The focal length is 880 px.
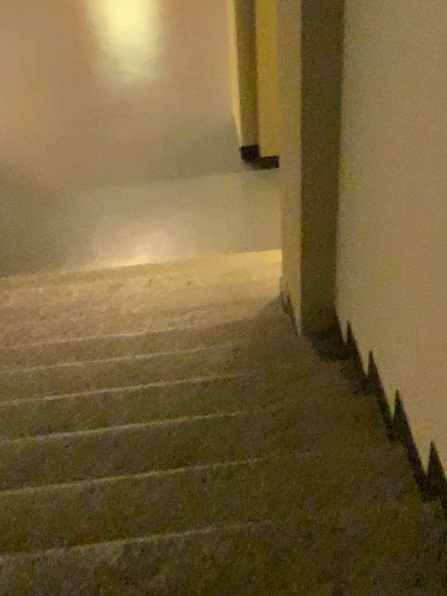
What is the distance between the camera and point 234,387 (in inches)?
119

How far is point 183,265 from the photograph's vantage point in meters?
4.86

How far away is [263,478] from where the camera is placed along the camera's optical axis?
233cm

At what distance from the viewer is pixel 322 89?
2667 mm

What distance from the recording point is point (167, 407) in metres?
2.91

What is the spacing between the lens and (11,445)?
2.73m

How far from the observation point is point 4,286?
4821 mm

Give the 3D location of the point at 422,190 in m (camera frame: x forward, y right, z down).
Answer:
(1.86, 0.42, -0.23)

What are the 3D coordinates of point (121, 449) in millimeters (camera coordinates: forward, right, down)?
(2625, -302, 446)

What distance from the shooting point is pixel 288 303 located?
11.2ft

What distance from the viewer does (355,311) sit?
9.19ft

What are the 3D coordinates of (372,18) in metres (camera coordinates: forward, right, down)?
(2.09, 0.36, -0.67)
